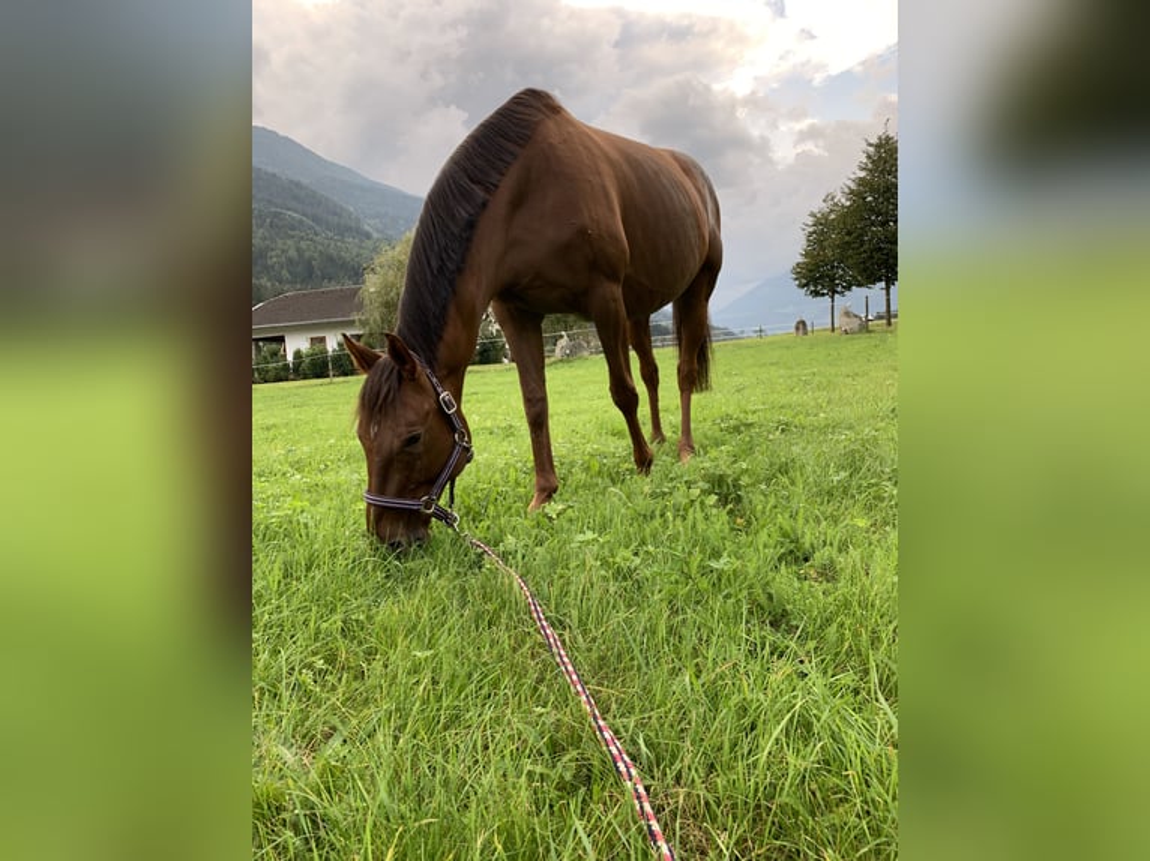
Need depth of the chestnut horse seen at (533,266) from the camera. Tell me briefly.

About 2.4 metres.

